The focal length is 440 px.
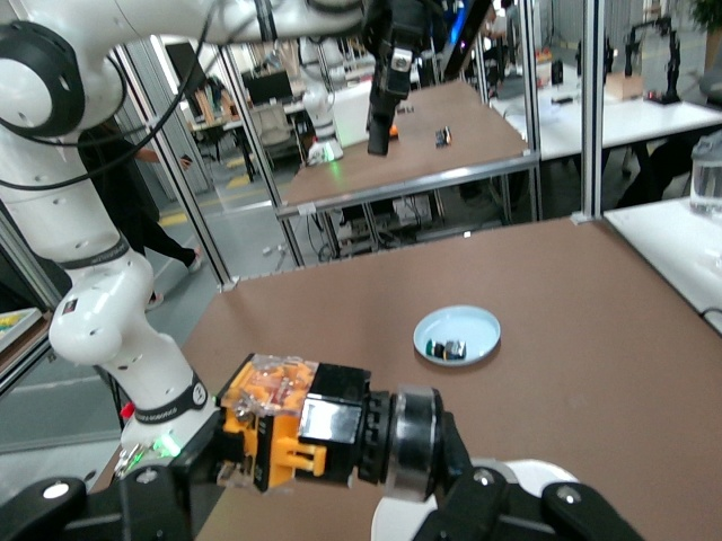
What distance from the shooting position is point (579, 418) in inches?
27.96

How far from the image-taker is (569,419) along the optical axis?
2.336ft

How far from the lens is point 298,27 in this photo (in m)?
0.53

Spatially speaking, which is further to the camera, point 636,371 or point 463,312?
point 463,312

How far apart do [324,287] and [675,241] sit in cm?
91.5

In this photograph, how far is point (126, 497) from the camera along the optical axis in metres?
0.10

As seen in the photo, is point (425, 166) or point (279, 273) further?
point (425, 166)

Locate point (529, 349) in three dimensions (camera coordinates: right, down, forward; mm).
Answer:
(332, 155, 869)

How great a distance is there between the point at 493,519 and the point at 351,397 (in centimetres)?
5.1

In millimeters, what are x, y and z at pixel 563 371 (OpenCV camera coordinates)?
(369, 183, 801)

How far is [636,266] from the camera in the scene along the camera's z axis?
39.93 inches

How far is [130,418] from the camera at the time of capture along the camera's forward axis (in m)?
0.81

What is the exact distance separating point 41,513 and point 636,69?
110.38 inches

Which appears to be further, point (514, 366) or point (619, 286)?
point (619, 286)

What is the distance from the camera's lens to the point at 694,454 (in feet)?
2.02

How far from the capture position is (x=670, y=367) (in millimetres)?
751

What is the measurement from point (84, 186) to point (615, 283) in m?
1.04
